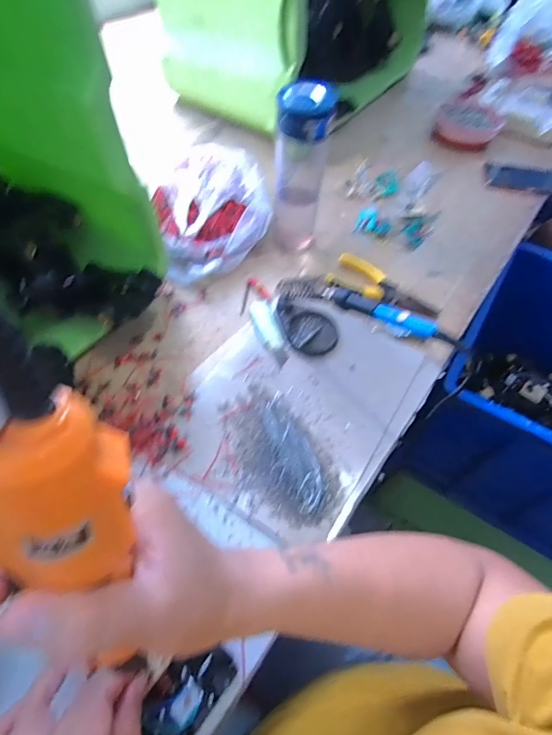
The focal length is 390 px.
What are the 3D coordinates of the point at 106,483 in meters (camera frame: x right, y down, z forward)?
(-0.051, 0.035, 0.119)

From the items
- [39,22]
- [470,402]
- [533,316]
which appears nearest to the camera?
[39,22]

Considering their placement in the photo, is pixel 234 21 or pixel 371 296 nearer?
pixel 371 296

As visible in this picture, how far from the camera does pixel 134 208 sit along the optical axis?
454mm

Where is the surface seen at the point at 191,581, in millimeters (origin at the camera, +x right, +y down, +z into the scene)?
(-36, 92, 169)

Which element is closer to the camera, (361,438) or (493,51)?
(361,438)

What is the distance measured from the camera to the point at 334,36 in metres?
0.87

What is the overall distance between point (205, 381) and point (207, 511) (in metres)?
0.15

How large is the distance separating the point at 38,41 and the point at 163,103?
1.627 feet

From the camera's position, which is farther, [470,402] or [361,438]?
[470,402]

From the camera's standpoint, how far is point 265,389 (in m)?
0.47

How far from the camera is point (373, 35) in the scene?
912 mm

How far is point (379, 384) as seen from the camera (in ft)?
1.56

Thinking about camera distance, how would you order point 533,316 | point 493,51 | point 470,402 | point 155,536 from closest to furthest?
point 155,536 < point 470,402 < point 533,316 < point 493,51

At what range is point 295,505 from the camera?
39.1cm

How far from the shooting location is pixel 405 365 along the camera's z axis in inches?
19.17

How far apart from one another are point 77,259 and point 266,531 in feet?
1.39

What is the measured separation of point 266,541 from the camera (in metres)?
0.37

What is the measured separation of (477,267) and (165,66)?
29.43 inches

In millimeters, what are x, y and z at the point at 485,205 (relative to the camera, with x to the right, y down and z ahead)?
(370, -285, 694)

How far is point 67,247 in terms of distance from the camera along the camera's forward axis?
526 mm

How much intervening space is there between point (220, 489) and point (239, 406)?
0.322ft

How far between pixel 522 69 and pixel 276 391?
1154 millimetres
